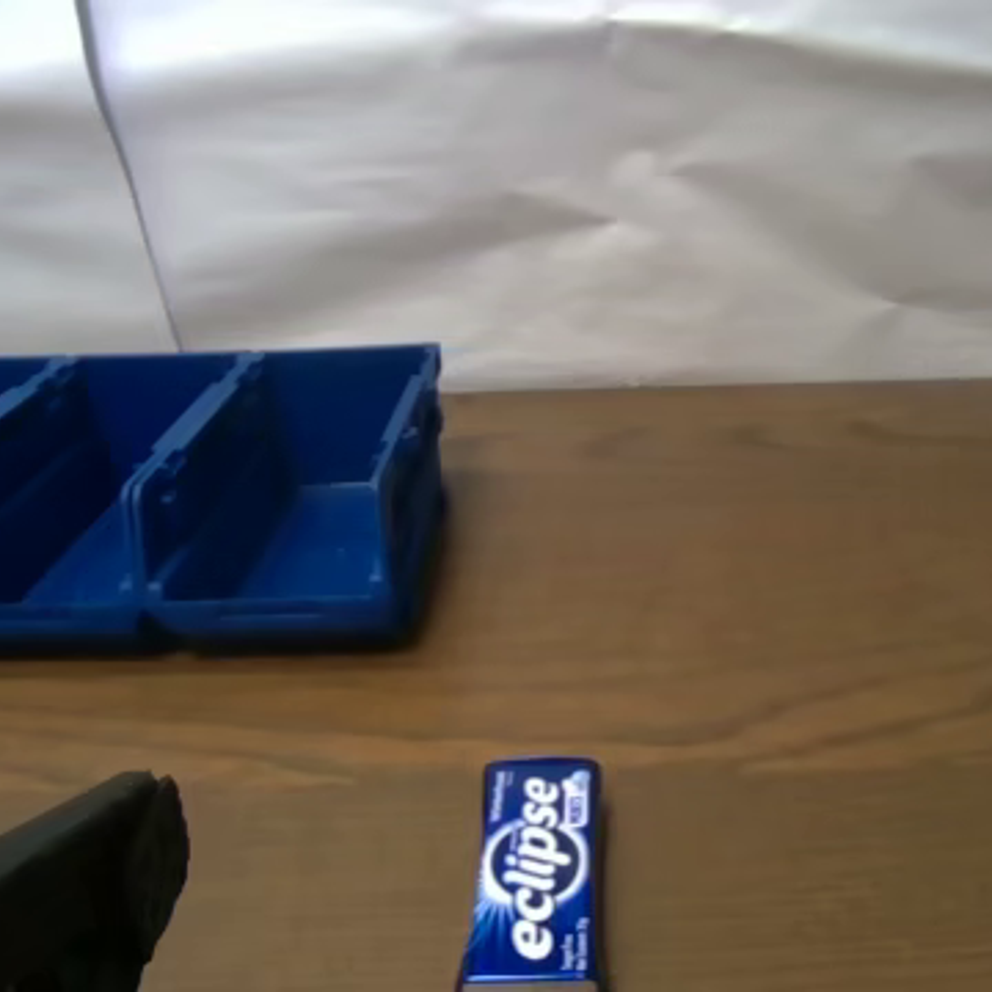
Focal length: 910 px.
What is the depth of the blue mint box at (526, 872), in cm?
26.3
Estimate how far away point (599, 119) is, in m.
0.52
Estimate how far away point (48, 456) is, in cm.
43.6
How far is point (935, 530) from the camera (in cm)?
45.1
